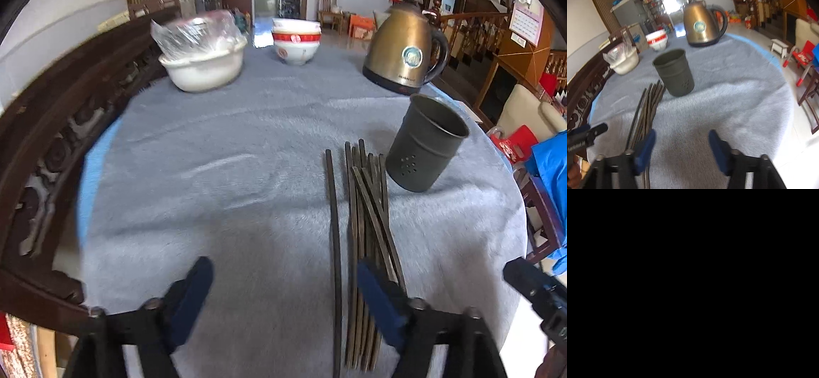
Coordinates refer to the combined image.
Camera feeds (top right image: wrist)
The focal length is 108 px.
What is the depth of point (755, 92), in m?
0.201
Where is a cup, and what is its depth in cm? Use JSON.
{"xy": [674, 71], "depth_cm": 21.0}
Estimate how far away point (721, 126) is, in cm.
18.7
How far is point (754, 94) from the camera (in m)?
0.200
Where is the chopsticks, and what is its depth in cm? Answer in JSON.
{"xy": [646, 112], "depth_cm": 26.0}
